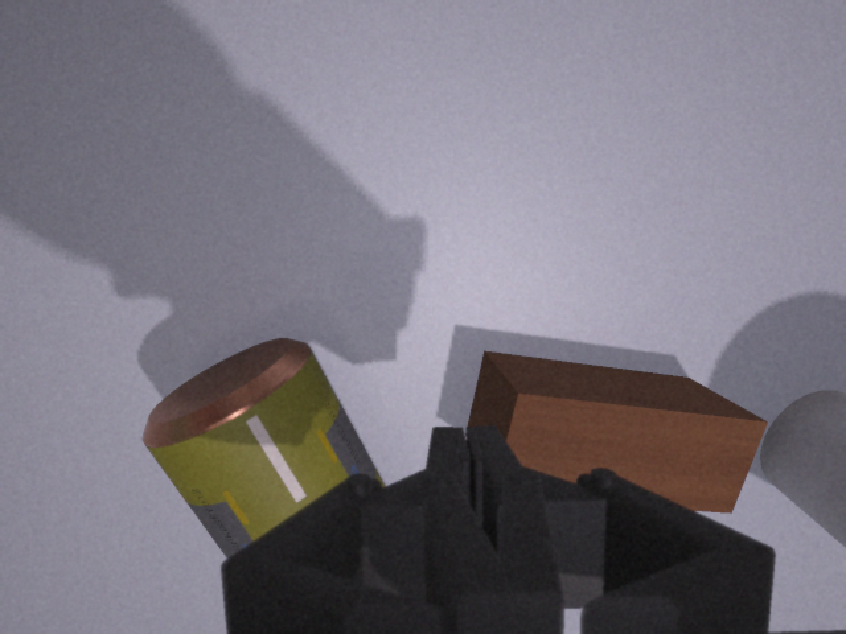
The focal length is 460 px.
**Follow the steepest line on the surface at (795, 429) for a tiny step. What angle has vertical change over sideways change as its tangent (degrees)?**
approximately 84 deg

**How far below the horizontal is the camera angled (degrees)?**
approximately 73 deg

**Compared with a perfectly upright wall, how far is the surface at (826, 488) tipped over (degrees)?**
approximately 6 deg

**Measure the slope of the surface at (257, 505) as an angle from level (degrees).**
approximately 2 deg

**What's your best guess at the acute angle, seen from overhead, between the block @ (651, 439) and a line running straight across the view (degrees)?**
approximately 10 deg

